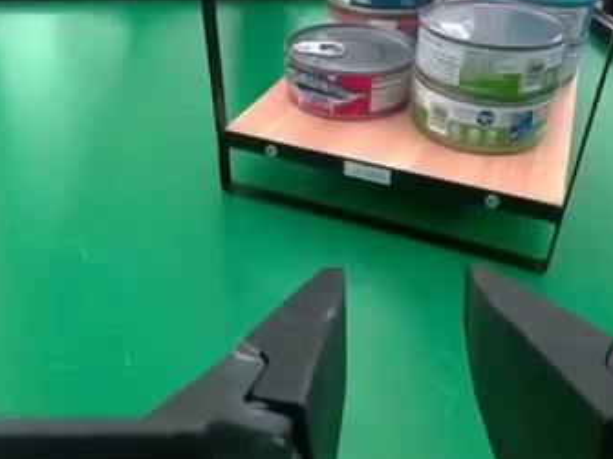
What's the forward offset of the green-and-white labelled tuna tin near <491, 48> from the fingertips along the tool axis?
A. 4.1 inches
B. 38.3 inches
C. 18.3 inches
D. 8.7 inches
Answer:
D. 8.7 inches
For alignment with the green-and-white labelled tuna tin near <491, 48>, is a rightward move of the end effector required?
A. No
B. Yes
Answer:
B. Yes
